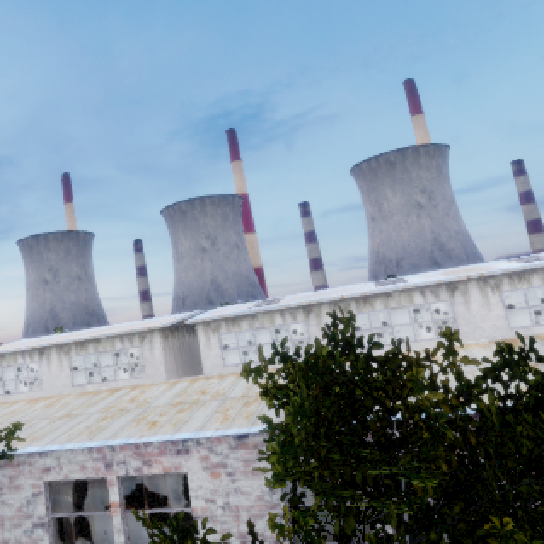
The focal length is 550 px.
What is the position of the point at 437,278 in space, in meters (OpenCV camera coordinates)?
(9.01, 0.38, 33.84)

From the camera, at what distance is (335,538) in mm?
7626

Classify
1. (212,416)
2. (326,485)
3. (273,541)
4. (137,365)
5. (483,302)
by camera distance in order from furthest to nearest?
(137,365) → (483,302) → (212,416) → (273,541) → (326,485)

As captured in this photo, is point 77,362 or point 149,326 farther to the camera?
point 77,362

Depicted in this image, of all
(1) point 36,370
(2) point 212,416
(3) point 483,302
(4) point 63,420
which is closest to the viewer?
(2) point 212,416

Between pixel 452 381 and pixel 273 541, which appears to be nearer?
pixel 273 541

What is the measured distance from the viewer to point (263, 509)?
38.9ft

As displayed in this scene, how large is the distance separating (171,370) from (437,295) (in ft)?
56.3

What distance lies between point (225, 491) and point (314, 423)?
707 cm

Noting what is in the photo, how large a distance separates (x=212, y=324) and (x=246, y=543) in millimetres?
23703

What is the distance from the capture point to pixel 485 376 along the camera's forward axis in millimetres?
7147

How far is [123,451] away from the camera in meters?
12.4

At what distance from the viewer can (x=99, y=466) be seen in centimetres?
1249

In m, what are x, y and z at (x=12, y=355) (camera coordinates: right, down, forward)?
(-19.06, 6.29, 37.49)

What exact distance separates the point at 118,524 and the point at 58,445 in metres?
2.26

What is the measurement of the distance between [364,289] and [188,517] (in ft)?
60.4

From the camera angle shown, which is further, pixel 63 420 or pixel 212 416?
pixel 63 420

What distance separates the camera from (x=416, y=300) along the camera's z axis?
3334cm

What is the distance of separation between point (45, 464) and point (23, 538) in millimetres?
1838

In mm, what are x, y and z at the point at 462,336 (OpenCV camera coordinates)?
(9985, 3532, 32870)

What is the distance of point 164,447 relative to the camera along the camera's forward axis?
12.3 meters

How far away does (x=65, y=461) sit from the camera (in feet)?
41.5

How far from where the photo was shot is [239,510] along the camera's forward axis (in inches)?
469
